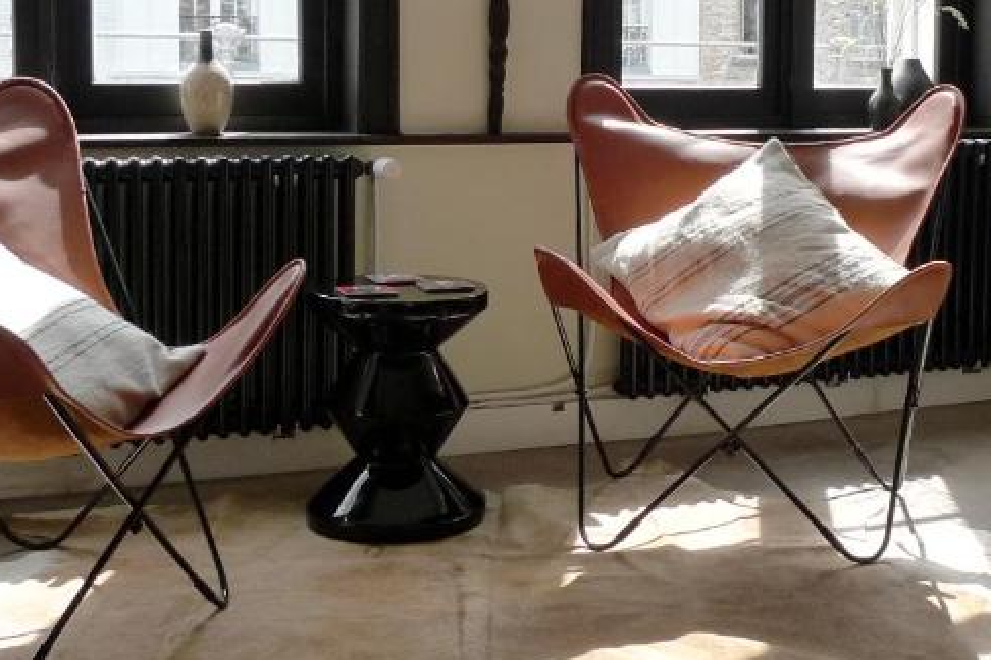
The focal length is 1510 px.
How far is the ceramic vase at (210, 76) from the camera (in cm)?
355.7
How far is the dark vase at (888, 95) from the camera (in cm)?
416.4
